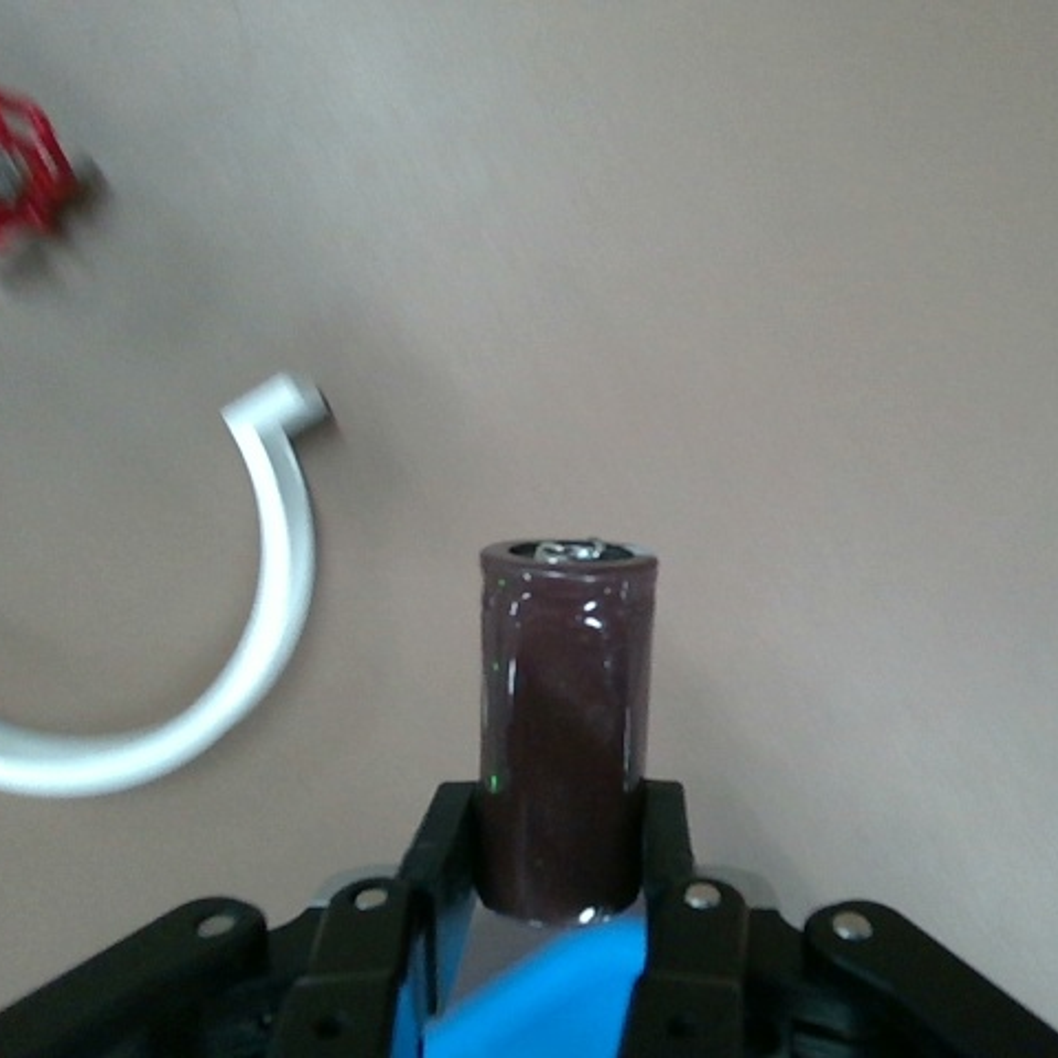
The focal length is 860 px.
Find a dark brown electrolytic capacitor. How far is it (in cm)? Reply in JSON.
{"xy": [569, 728], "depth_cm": 13.8}
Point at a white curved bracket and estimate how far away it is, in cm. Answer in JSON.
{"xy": [206, 719], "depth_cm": 28.5}
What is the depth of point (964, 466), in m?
0.309
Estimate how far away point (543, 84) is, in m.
0.292
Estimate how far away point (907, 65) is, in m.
0.295
